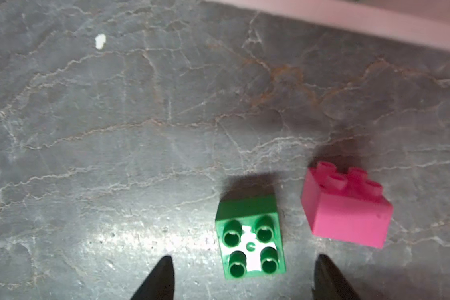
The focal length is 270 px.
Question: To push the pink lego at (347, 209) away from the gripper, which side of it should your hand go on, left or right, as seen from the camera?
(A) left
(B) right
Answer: (A) left

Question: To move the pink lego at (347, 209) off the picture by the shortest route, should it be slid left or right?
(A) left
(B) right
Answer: (B) right

